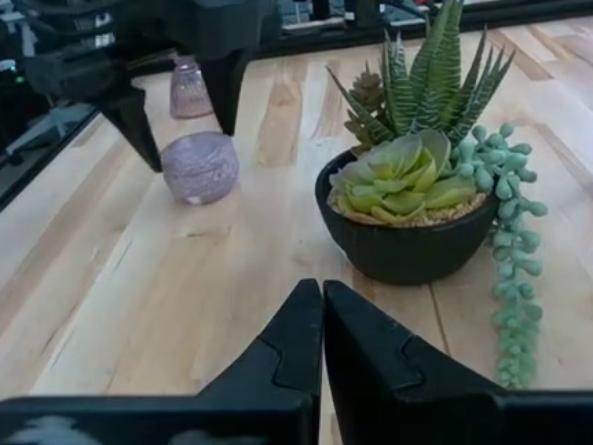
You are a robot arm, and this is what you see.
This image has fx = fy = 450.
Q: Does the width of the plant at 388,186 fall short of 30 millimeters?
(A) Yes
(B) No
A: B
Q: Tell me which way the plant should move sideways to be centred in the frame.
(A) right
(B) left
A: B
Q: How far should the potted succulent at 418,193 move left/right, up/down and forward/back, in the camera's frame, to reach where the plant at 388,186 is? In millimeters, please. Roughly is fine.
A: left by 15 millimeters, up by 3 millimeters, forward by 1 millimeter
